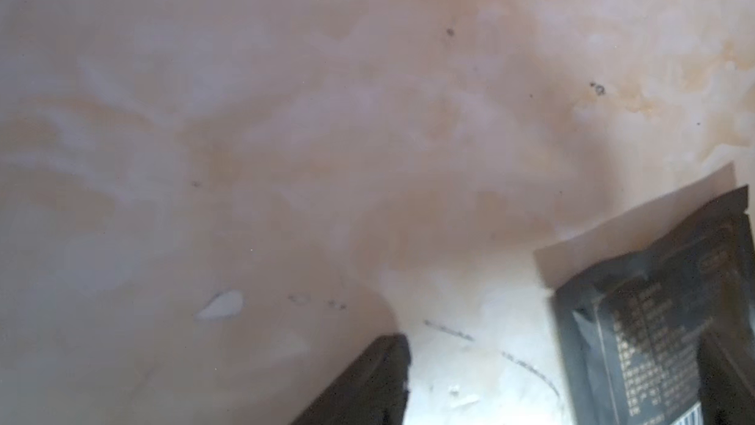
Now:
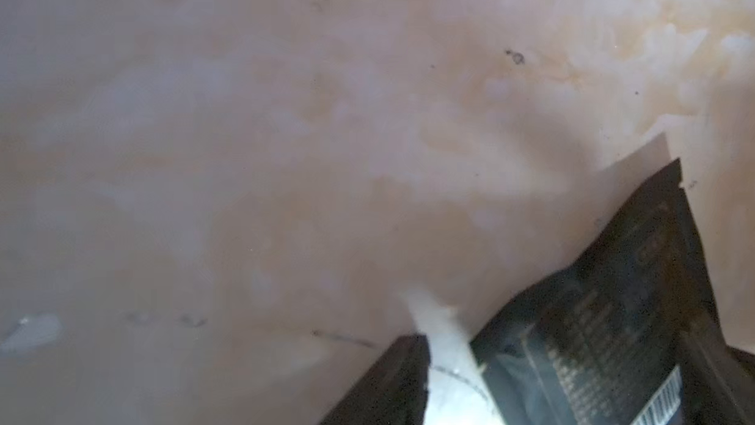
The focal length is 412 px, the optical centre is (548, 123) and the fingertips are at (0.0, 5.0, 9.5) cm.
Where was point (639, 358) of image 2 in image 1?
[688, 360]
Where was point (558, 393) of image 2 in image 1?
[615, 366]
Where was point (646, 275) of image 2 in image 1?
[705, 284]
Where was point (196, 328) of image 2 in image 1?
[339, 311]
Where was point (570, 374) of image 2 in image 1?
[629, 351]
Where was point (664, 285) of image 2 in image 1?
[720, 298]
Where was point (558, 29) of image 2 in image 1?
[634, 65]
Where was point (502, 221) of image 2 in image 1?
[579, 234]
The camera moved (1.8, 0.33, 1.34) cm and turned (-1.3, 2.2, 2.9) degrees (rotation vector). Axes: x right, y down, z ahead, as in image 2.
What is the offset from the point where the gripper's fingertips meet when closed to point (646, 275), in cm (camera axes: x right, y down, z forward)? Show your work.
Match in image 1: (705, 284)
Lens distortion: small
Corrected for the turn = (705, 284) rotated by (1.3, -2.2, -2.9) degrees = (693, 264)
Shift in x = 693 - 646 = 47 px
Pixels from centre = 693 - 548 = 145 px
Depth = (focal length * move right - pixels from centre * move ahead) / shift = (412 * 1.8 - 145 * 1.34) / 47 = (741.6 - 194.3) / 47 = 547.3 / 47 = 11.6 cm
Right of the camera: about 2.8 cm
Down from the camera: about 4.0 cm
Offset = (right, down, depth) - fingertips = (2.8, 4.0, 11.6) - (0.0, 5.0, 9.5) = (2.8, -1.0, 2.1) cm
Between the fingers? no
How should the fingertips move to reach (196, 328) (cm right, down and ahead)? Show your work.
Match in image 1: (339, 311)
Lens distortion: small
Corrected for the turn = (339, 311) rotated by (1.3, -2.2, -2.9) degrees = (331, 314)
Shift in x = 331 - 196 = 135 px
Pixels from centre = 331 - 548 = -217 px
Depth = (focal length * move right - pixels from centre * move ahead) / shift = (412 * 1.8 - (-217) * 1.34) / 135 = (741.6 - (-290.78)) / 135 = 1032.38 / 135 = 7.6 cm
Right of the camera: about -6.5 cm
Down from the camera: about 3.6 cm
Offset = (right, down, depth) - fingertips = (-6.5, 3.6, 7.6) - (0.0, 5.0, 9.5) = (-6.5, -1.4, -1.9) cm
Between the fingers? no
